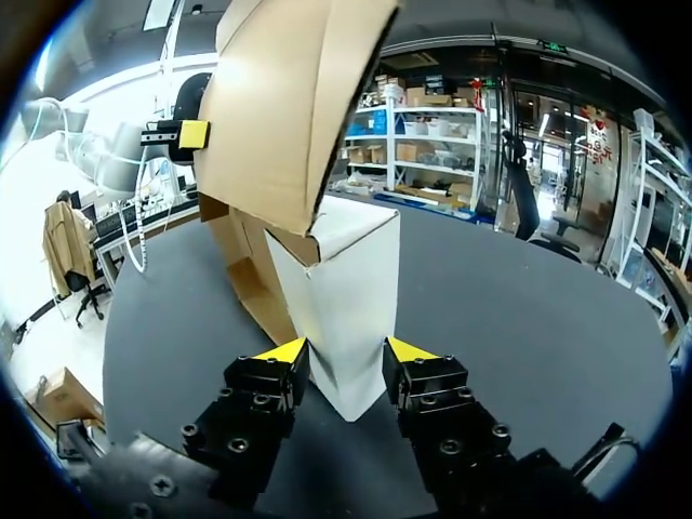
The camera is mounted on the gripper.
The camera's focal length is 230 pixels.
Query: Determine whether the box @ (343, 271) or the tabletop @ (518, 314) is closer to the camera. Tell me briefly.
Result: The box is closer.
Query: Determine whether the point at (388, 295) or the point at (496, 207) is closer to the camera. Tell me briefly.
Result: The point at (388, 295) is closer.
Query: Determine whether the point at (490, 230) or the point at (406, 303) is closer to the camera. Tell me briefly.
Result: The point at (406, 303) is closer.
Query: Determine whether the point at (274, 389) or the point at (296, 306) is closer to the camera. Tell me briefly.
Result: The point at (274, 389) is closer.
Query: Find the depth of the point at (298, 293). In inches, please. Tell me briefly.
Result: The camera is 3.3 inches from the point at (298, 293).
